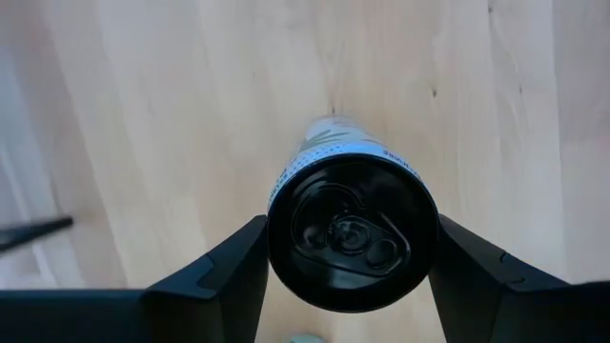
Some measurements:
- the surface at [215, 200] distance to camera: 29 cm
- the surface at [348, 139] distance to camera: 10 cm
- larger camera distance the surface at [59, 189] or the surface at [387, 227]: The surface at [59, 189]
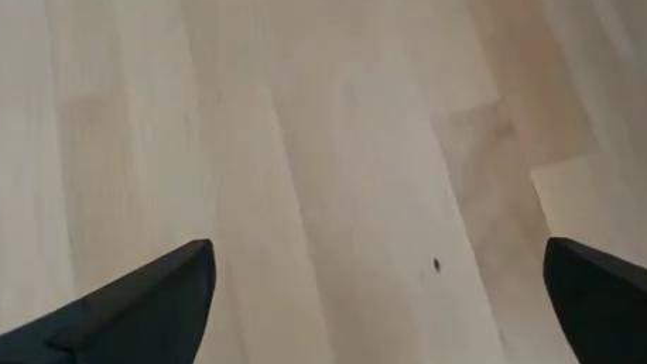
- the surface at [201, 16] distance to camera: 32 cm
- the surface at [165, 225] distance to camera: 28 cm
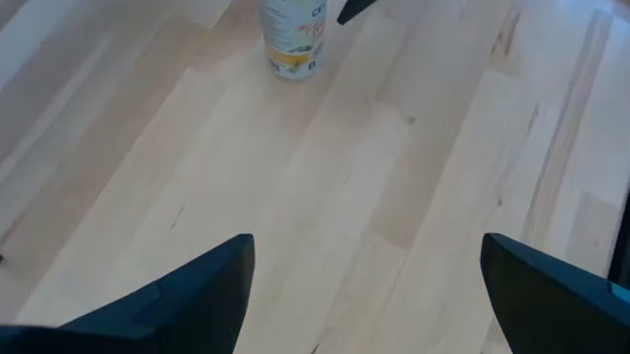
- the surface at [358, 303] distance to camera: 34 cm
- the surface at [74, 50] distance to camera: 40 cm
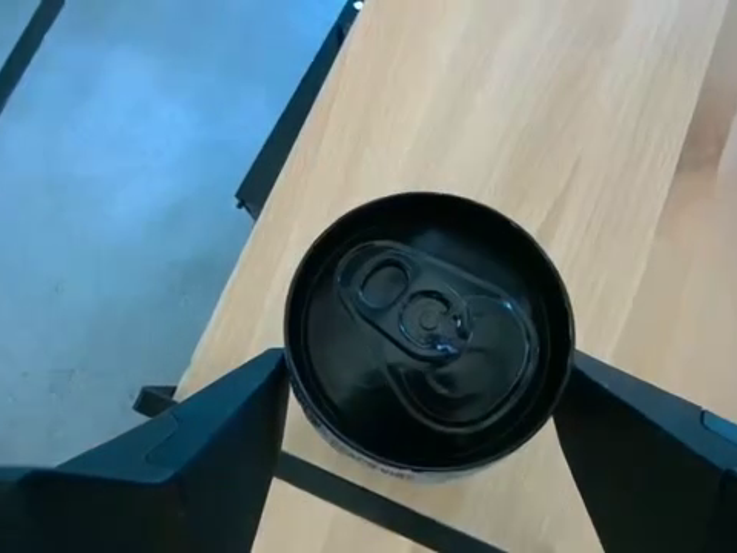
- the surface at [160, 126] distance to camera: 131 cm
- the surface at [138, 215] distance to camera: 125 cm
